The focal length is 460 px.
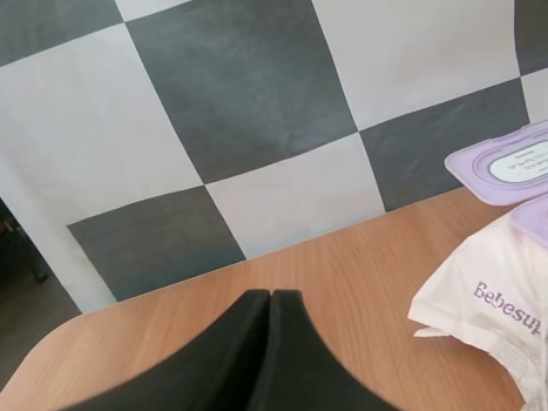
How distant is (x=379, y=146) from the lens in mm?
428

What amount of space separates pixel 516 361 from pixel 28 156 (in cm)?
44.4

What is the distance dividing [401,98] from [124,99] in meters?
0.25

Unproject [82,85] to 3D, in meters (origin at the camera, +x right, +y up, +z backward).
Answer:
(-0.168, 0.107, -0.416)

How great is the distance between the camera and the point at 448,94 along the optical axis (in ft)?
1.32

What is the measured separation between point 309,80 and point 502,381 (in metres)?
0.28

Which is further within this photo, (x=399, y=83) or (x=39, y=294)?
(x=39, y=294)

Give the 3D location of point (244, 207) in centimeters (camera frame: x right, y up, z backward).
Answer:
(-2.8, -0.1, -46.3)

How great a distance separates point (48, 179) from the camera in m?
0.47

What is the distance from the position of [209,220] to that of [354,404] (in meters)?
0.42

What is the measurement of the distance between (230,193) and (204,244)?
6.9 cm

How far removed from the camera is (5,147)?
45.3 cm

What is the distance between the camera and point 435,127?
1.371 feet

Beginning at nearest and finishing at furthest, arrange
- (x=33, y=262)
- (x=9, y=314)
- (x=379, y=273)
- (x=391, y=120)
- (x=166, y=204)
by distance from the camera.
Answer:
1. (x=379, y=273)
2. (x=391, y=120)
3. (x=166, y=204)
4. (x=9, y=314)
5. (x=33, y=262)

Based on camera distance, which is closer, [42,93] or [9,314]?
[42,93]

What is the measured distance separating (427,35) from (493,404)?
0.937 feet

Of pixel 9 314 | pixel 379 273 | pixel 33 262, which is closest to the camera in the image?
pixel 379 273

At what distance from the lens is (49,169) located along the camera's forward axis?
46.1 centimetres

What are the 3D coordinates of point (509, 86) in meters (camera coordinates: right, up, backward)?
(0.216, 0.109, -0.394)

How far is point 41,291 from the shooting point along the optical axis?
235.7 cm

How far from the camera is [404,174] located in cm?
43.6

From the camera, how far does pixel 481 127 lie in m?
0.41

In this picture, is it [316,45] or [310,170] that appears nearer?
[316,45]
